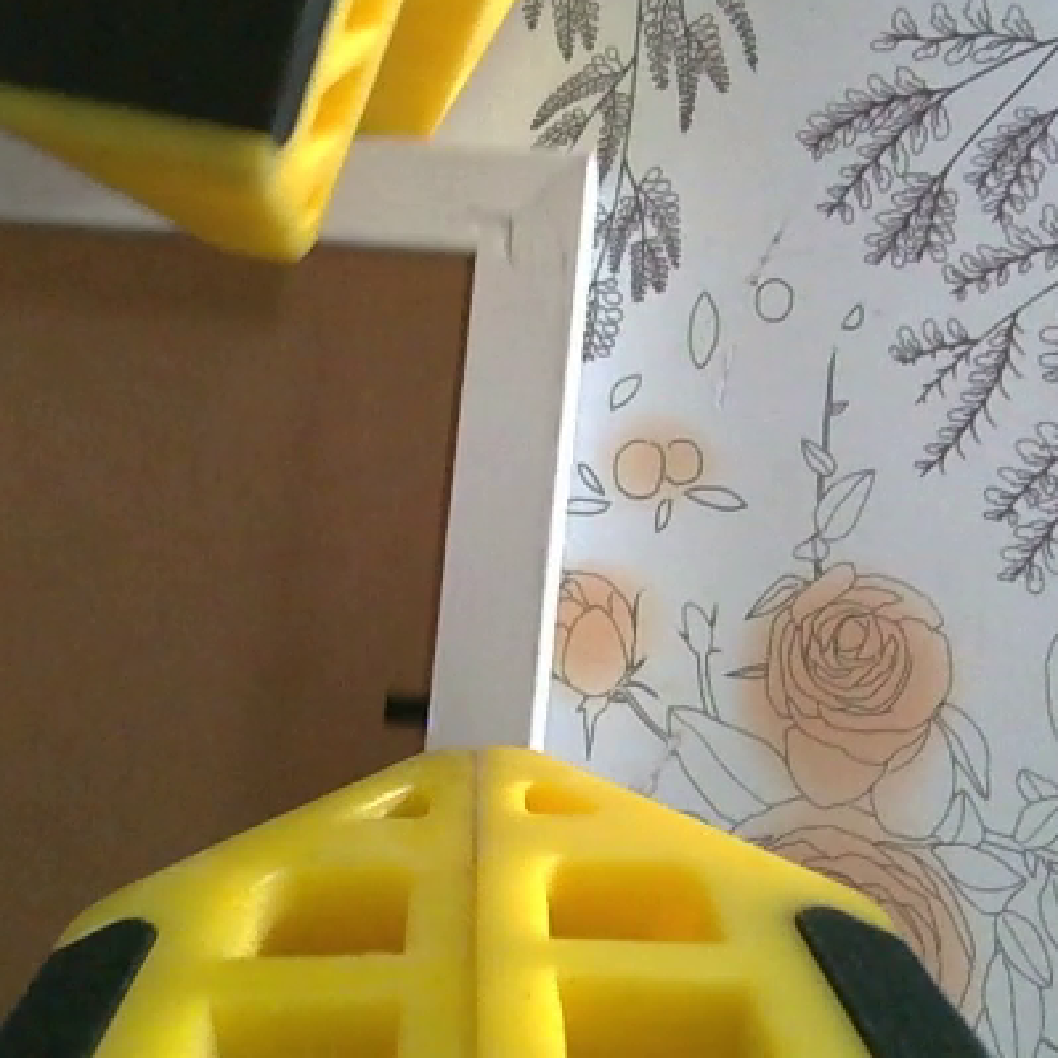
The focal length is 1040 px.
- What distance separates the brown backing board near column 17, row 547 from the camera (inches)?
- 6.6 inches
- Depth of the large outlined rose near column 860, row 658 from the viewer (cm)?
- 15.1 centimeters
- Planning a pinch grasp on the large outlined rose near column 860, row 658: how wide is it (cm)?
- 2.6 centimeters
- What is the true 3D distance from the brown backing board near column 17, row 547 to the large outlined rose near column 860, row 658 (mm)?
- 133 millimeters
